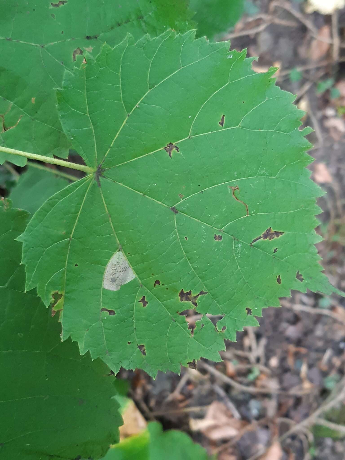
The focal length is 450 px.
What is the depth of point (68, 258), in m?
0.175
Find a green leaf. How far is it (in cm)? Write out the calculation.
Position in the image: (35, 189)
Edges: (12, 201), (60, 177)
Size in the image = sqrt((60 - 12)^2 + (201 - 177)^2) = 54 px
True size ≈ 2.9 cm
Distance from the camera = focal length * true size / size in the image = 450 * 2.9 / 54 = 24.2 cm
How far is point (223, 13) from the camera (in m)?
0.228
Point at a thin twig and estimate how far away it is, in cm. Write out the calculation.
Position in the image: (247, 388)
Edges: (198, 366), (309, 392)
Size in the image = sqrt((309 - 198)^2 + (392 - 366)^2) = 114 px
True size ≈ 8.1 cm
Distance from the camera = focal length * true size / size in the image = 450 * 8.1 / 114 = 32.0 cm
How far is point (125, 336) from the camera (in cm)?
17.9
